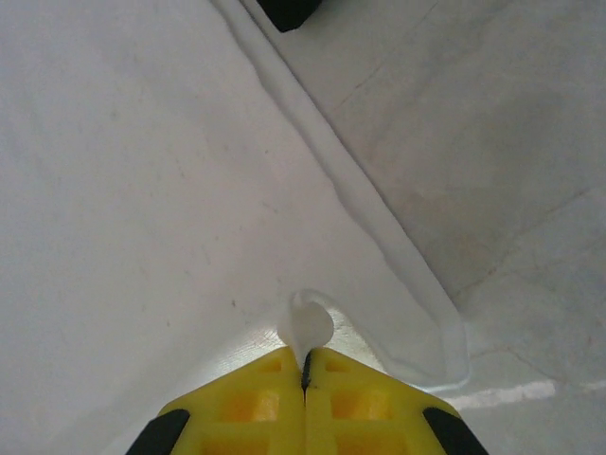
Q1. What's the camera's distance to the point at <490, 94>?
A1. 11.8 centimeters

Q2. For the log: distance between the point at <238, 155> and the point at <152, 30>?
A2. 7.7 centimeters

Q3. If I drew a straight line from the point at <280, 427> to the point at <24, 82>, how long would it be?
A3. 28.6 centimeters

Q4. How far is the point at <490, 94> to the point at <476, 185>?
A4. 2.9 centimeters

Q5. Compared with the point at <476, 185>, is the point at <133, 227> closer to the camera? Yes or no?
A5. no

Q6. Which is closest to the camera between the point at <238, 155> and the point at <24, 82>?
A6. the point at <238, 155>

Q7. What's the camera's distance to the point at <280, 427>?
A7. 6.0 centimeters

